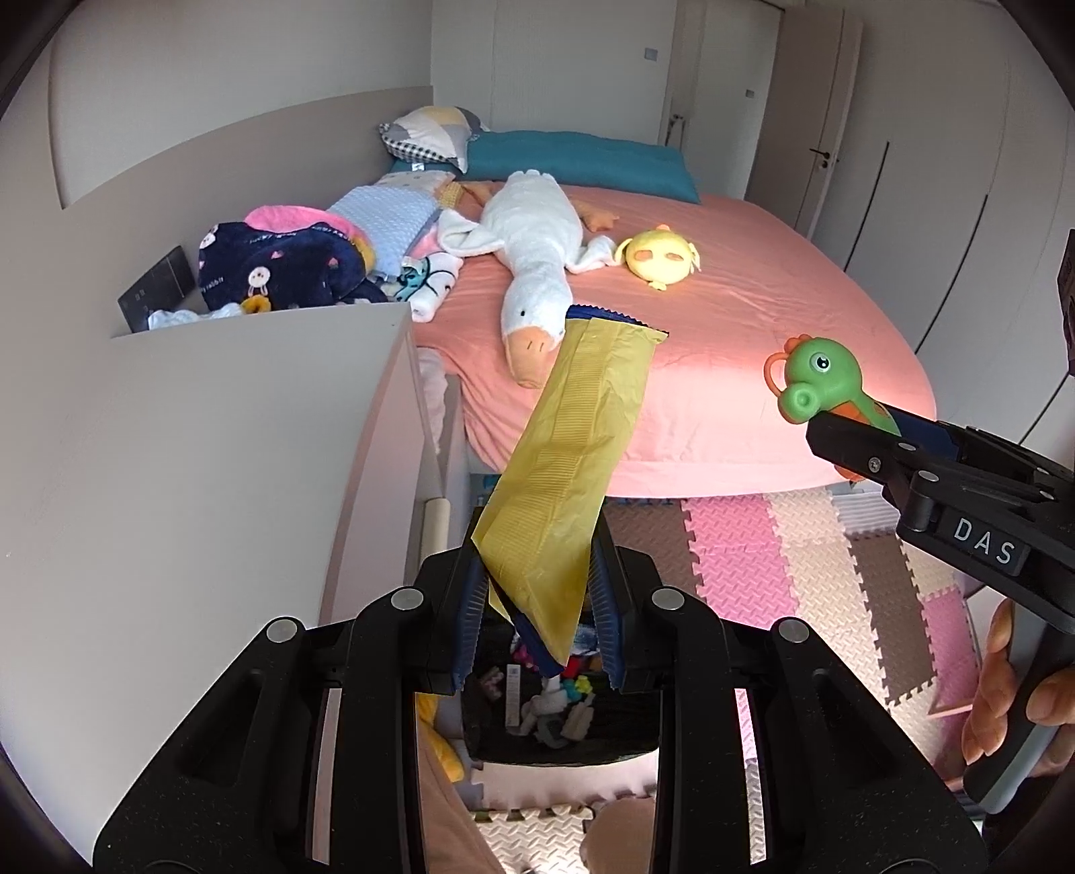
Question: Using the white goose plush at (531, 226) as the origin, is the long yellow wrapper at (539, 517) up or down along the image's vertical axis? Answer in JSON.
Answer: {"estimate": "down"}

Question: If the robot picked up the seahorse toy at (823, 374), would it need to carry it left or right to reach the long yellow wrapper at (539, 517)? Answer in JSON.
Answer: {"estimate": "left"}

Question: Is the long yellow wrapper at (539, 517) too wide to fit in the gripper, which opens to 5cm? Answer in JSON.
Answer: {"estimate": false}

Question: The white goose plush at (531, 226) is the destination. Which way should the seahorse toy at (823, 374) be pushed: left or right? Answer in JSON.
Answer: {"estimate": "left"}

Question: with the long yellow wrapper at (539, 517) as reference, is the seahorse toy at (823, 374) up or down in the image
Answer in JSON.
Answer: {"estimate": "up"}

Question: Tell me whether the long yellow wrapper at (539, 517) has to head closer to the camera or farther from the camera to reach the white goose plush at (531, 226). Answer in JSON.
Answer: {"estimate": "farther"}

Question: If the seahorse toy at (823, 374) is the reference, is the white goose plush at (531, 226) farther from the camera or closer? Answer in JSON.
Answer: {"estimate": "farther"}

